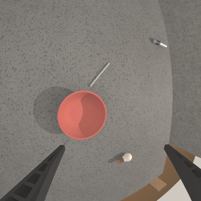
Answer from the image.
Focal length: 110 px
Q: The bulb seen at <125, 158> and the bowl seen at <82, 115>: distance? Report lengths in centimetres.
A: ~16.7 cm.
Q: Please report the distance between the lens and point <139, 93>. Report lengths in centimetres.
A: ~27.9 cm.
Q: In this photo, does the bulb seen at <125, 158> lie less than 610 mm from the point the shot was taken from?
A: Yes.
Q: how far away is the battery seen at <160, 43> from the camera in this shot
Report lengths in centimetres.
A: ~27.0 cm.
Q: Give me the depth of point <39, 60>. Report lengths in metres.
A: ~0.181 m.
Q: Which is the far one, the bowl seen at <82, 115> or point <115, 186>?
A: Point <115, 186>.
